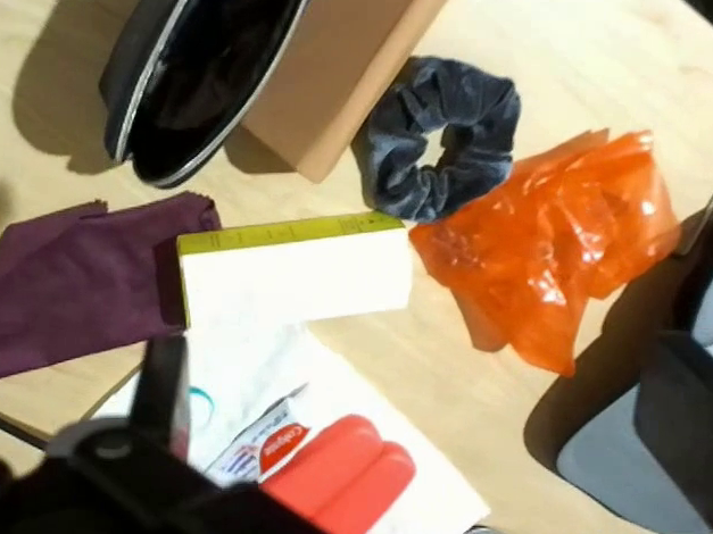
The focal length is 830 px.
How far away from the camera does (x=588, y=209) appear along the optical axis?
0.50 metres

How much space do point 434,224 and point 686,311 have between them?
171 millimetres

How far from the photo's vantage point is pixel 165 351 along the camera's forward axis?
145 mm

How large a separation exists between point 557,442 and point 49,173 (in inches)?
15.72

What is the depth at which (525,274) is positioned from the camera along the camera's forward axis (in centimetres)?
49.9

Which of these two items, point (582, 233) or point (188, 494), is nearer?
point (188, 494)

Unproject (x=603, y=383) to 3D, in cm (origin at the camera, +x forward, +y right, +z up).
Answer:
(60.6, 17.1, -8.2)

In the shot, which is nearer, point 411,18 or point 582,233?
point 411,18

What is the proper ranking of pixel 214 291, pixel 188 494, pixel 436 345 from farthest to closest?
pixel 436 345, pixel 214 291, pixel 188 494

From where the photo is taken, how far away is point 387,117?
1.532ft

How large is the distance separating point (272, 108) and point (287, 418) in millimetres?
214

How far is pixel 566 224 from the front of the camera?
0.49 metres

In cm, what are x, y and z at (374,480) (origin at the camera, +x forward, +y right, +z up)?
(58.2, 1.2, -14.9)

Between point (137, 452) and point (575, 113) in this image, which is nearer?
point (137, 452)

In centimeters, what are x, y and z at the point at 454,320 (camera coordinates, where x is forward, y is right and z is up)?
(55.8, 6.3, -3.6)

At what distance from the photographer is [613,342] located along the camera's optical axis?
59.2 centimetres

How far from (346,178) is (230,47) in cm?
14.2

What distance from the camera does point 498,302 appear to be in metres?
0.53

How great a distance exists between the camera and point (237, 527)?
90mm

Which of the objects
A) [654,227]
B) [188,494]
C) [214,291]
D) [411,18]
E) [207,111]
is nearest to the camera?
[188,494]

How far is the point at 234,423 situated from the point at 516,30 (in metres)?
0.30

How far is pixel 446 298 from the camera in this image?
0.55 meters

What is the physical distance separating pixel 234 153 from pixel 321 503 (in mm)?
257
